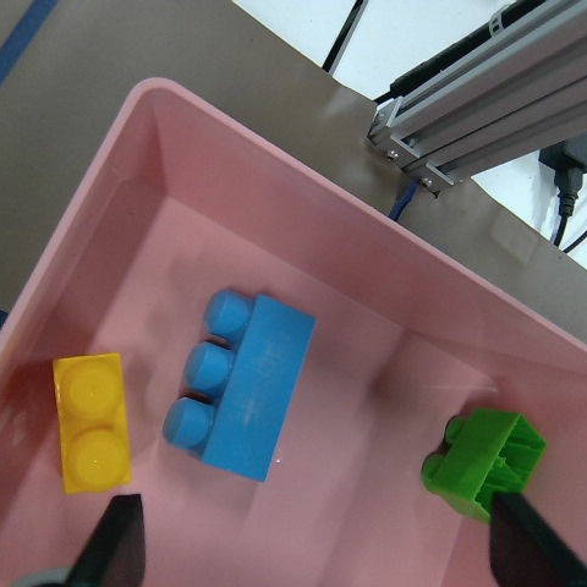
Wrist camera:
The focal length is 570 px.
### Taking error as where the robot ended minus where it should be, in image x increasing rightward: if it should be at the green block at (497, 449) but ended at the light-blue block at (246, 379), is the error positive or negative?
Negative.

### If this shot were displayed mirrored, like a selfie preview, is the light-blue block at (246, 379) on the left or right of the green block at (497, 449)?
Right.

